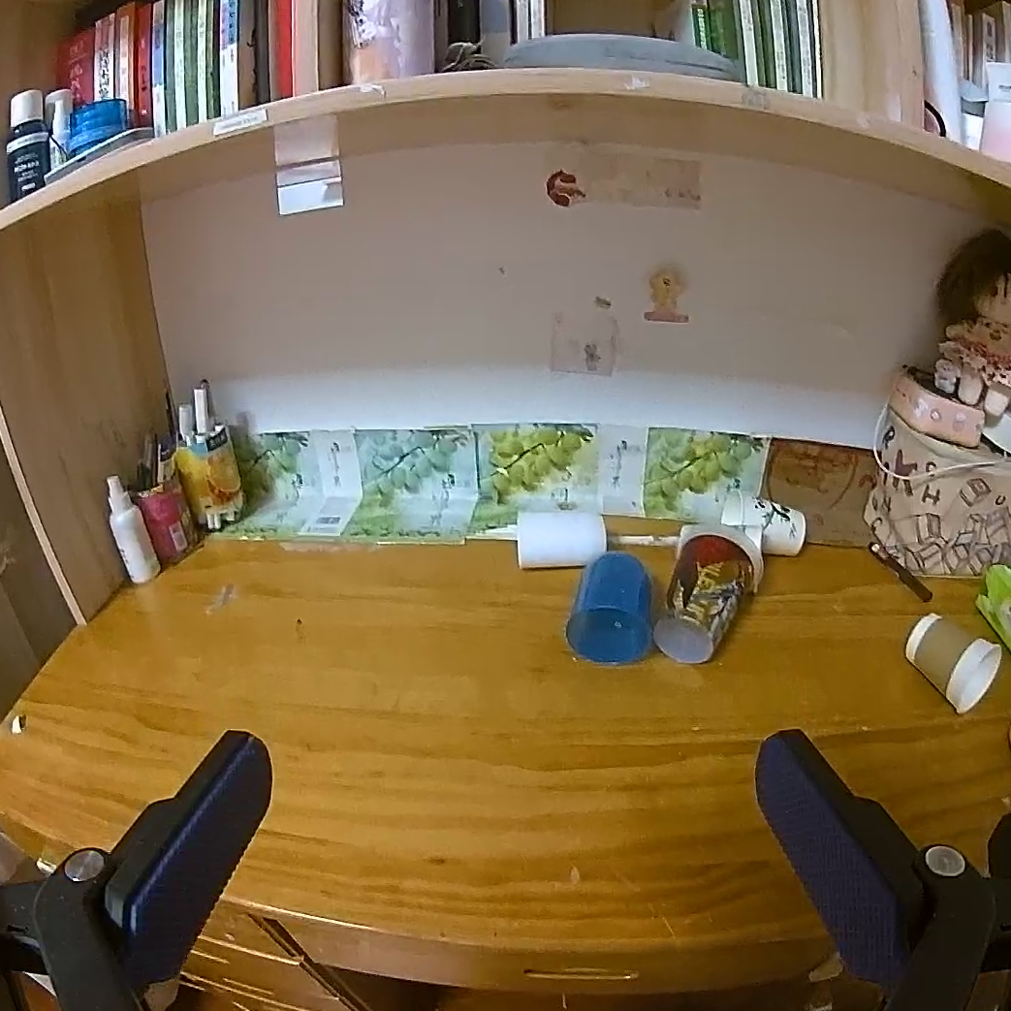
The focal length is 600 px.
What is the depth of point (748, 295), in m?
0.576
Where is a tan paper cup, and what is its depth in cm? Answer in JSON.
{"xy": [955, 660], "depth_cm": 41.0}
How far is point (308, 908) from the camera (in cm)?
32.1
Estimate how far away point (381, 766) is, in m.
0.420
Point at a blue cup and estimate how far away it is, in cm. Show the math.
Pixel: (611, 612)
Opposite edges: (572, 607), (651, 609)
Span in pixels = sqrt((651 - 572)^2 + (609 - 607)^2) = 79 px
True span: about 6.7 cm
Depth = focal length * true span / span in pixels = 600 * 6.7 / 79 = 50.9 cm
